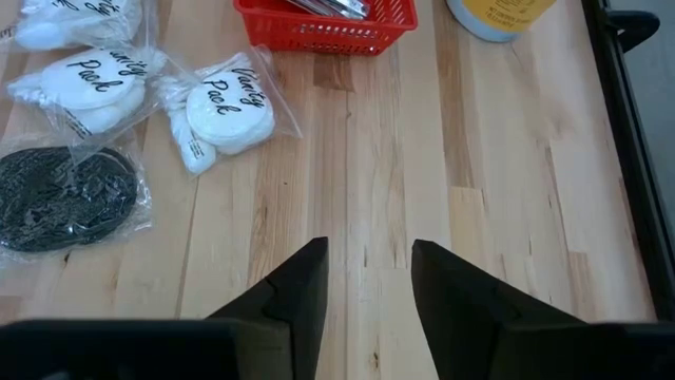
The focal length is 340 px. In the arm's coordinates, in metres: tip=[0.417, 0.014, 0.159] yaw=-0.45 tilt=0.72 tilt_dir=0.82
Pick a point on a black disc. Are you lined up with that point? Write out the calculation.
Black disc: pixel (66, 202)
Going straight down, the gripper lands at: (296, 283)
Error right in the image ≈ -0.160 m
Error up in the image ≈ 0.049 m
Image right, in the arm's axes = (cos(yaw), sin(yaw)) = (cos(-0.45), sin(-0.45)) = (0.900, -0.435)
Image up, in the arm's axes = (-sin(yaw), cos(yaw)) = (0.435, 0.900)
Move = error right · image right + error up · image up = -0.160 · (0.900, -0.435) + 0.049 · (0.435, 0.900) = (-0.123, 0.114) m
New position = tip + move = (0.417, 0.014) + (-0.123, 0.114) = (0.294, 0.128) m
Distance to move = √((-0.123)² + 0.114²) = 0.168 m
Lined up (within 0.02 m)? 0.168 ≥ 0.02, so no
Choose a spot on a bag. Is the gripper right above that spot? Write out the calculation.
Bag: pixel (228, 112)
Going straight down, the gripper lands at: (296, 283)
Error right in the image ≈ -0.062 m
Error up in the image ≈ 0.123 m
Image right, in the arm's axes = (cos(yaw), sin(yaw)) = (cos(-0.45), sin(-0.45)) = (0.900, -0.435)
Image up, in the arm's axes = (-sin(yaw), cos(yaw)) = (0.435, 0.900)
Move = error right · image right + error up · image up = -0.062 · (0.900, -0.435) + 0.123 · (0.435, 0.900) = (-0.002, 0.138) m
New position = tip + move = (0.417, 0.014) + (-0.002, 0.138) = (0.415, 0.152) m
Distance to move = √((-0.002)² + 0.138²) = 0.138 m
Lined up (within 0.02 m)? 0.138 ≥ 0.02, so no
